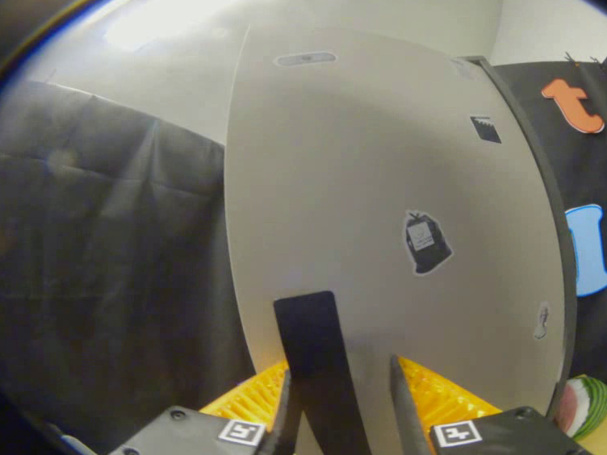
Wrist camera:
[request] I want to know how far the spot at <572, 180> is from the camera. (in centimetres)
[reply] 44.4 cm
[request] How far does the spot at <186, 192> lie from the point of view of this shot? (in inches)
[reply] 34.5 in
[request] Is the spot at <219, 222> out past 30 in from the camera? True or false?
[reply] True
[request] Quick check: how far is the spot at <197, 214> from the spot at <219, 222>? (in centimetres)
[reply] 12.1 cm
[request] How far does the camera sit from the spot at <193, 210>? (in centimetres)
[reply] 89.2 cm
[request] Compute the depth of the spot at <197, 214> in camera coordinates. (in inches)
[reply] 35.7 in
